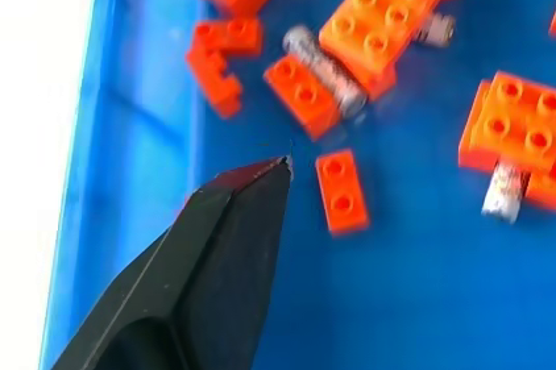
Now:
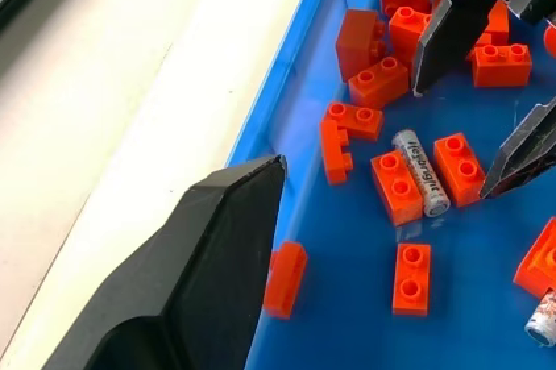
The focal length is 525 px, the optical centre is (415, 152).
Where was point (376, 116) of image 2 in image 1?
[251, 24]
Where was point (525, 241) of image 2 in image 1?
[452, 115]
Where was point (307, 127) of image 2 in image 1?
[171, 60]
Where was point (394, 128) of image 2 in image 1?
[279, 30]
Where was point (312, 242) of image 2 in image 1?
hidden
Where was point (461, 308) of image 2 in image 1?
[403, 207]
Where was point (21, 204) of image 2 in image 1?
out of view
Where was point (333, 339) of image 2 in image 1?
[276, 281]
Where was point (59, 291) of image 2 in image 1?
out of view
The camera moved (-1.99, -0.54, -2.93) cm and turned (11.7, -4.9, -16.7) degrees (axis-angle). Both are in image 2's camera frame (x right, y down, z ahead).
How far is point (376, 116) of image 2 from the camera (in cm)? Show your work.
In image 1: (251, 24)
Lens distortion: small
Without the rotation = (251, 24) rotated by (-11.7, 4.9, 16.7) degrees = (329, 101)
Shift in x = 329 − 376 = -47 px
Pixels from centre = 329 − 415 = -86 px
Depth = (focal length × move right − pixels from centre × move ahead) / shift = (525 × (-1.99) − (-86) × (-2.93)) / (-47) = (-1044.75 − 251.98) / (-47) = -1296.73 / (-47) = 27.6 cm
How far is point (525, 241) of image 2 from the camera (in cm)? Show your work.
In image 1: (452, 115)
Lens distortion: small
Without the rotation = (452, 115) rotated by (-11.7, 4.9, 16.7) degrees = (491, 241)
Shift in x = 491 − 525 = -34 px
Pixels from centre = 491 − 415 = 76 px
Depth = (focal length × move right − pixels from centre × move ahead) / shift = (525 × (-1.99) − 76 × (-2.93)) / (-34) = (-1044.75 − (-222.68)) / (-34) = -822.07 / (-34) = 24.2 cm
